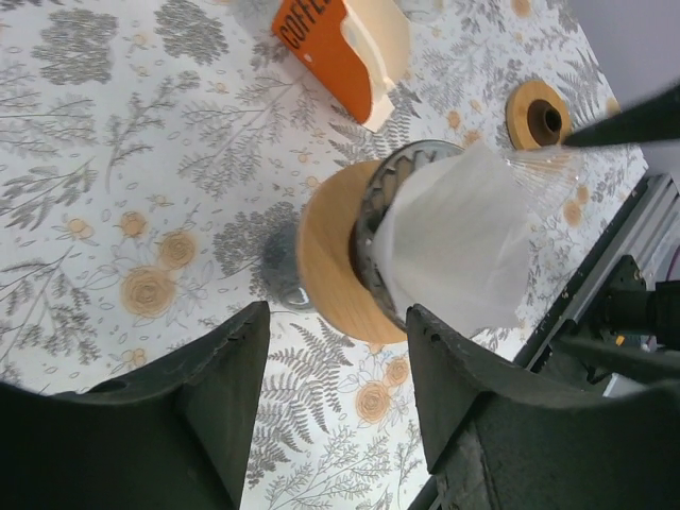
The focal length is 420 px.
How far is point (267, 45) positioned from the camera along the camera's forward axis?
0.396 metres

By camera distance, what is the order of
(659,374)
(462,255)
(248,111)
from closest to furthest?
(659,374), (462,255), (248,111)

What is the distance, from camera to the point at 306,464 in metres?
0.381

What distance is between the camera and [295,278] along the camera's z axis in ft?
1.277

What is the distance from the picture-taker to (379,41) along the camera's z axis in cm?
35.0

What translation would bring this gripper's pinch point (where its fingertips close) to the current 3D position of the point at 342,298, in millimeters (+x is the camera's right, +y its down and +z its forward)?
(3, 4, 102)

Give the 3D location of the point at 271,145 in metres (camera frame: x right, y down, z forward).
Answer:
(-0.066, -0.107, 0.390)

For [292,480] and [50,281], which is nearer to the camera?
[50,281]

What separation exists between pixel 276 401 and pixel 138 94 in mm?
288

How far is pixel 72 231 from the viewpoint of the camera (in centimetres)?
31.1

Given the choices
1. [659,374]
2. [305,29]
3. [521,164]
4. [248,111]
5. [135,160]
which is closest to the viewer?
[659,374]

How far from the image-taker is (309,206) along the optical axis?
0.247m

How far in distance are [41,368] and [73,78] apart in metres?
0.221

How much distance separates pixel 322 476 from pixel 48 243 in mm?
305

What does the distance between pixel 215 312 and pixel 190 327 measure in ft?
0.076

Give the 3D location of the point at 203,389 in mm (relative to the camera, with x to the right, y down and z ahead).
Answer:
(-27, 25, 80)

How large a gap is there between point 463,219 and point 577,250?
444mm

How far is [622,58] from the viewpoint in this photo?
0.651 metres

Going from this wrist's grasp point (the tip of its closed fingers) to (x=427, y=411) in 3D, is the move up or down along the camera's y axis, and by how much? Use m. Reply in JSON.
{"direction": "down", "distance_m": 0.023}

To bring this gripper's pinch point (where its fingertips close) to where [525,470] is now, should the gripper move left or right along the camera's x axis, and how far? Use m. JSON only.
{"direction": "right", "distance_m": 0.028}

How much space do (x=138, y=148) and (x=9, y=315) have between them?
0.155 meters

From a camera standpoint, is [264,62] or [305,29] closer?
[305,29]

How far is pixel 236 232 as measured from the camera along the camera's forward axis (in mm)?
368

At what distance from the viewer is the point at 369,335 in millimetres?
258

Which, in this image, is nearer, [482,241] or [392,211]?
[392,211]

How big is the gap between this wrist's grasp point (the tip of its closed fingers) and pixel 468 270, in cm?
11.3

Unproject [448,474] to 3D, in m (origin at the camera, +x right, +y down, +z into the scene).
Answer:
(0.024, 0.049, 0.093)
